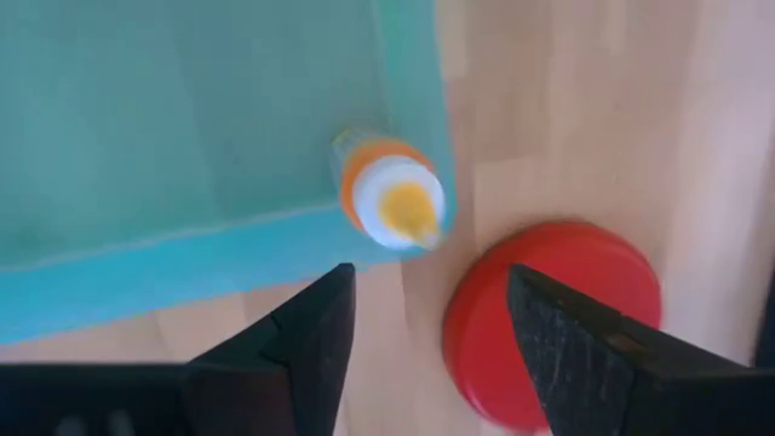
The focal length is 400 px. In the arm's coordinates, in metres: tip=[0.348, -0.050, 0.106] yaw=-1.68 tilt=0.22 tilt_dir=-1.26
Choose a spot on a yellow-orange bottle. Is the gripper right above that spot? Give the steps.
Yellow-orange bottle: pixel (390, 193)
Where the gripper would land: (364, 197)
Offset right in the picture ≈ -0.007 m (as if seen from straight overhead; perspective puts the point's pixel right of the landing spot)
Offset up in the picture ≈ 0.023 m
Picture right, in the arm's axes = (cos(yaw), sin(yaw)) = (cos(-1.68), sin(-1.68)) = (-0.109, -0.994)
Picture up, in the arm's axes = (-sin(yaw), cos(yaw)) = (0.994, -0.109)
Move = offset right × picture right + offset up × picture up = -0.007 × (-0.109, -0.994) + 0.023 × (0.994, -0.109) = (0.024, 0.004) m
New position = tip + move = (0.348, -0.050) + (0.024, 0.004) = (0.372, -0.046) m
Distance to move = √(0.024² + 0.004²) = 0.024 m
Lined up (within 0.02 m)? 0.024 ≥ 0.02, so no
